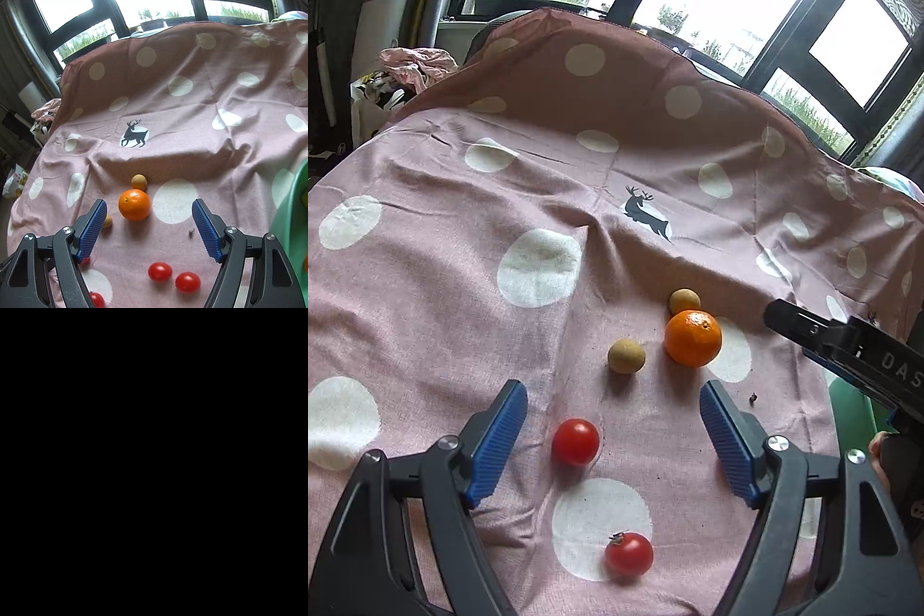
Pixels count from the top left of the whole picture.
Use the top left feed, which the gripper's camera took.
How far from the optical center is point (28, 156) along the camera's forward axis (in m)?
1.296

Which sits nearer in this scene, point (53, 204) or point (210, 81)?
point (53, 204)

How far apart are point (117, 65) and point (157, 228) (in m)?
0.481

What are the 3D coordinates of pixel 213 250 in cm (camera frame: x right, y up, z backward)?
(3.5, -5.5, -6.6)

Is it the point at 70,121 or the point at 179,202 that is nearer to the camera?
the point at 179,202

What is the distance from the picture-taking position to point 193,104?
32.0cm

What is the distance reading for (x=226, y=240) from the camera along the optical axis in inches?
2.61

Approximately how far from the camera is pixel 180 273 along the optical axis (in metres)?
0.133

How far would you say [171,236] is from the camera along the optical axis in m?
0.171

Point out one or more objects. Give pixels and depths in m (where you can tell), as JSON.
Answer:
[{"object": "dusty pink cloth", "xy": [199, 132], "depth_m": 0.261}, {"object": "orange", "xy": [134, 205], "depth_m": 0.176}, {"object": "green bowl", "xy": [294, 199]}, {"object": "cherry tomatoes", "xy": [159, 272], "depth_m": 0.125}]

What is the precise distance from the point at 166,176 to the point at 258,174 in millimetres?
140

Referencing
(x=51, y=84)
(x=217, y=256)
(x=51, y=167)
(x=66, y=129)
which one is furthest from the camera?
(x=51, y=84)

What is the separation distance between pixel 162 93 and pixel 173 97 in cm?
3.6

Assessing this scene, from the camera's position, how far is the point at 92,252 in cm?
17.6

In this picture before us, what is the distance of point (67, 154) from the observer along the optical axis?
0.348 metres

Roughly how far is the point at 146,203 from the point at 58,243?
135 millimetres

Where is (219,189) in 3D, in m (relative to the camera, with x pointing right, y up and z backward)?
(0.093, -0.050, -0.188)

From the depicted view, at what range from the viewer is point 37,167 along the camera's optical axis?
35.4 cm
